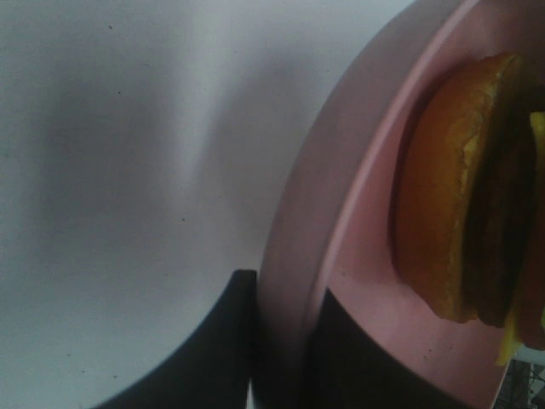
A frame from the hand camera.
A string stretched from the spot at pixel 165,320 to the spot at pixel 335,149 would measure 6 inches.
A string stretched from the spot at pixel 202,317 to the spot at pixel 7,181 would measure 4 inches.
A string stretched from the spot at pixel 458,66 to the spot at pixel 399,191 would measure 2 inches.
Along the camera's viewing axis, the spot at pixel 399,191 is 6 inches out.
The spot at pixel 202,317 sits 8 inches from the camera.
From the lens, the spot at pixel 335,149 is about 3 inches away.
Of the spot at pixel 165,320 and the spot at pixel 458,66, the one sitting further away is the spot at pixel 165,320.
The camera is separated from the spot at pixel 7,181 by 6 inches.
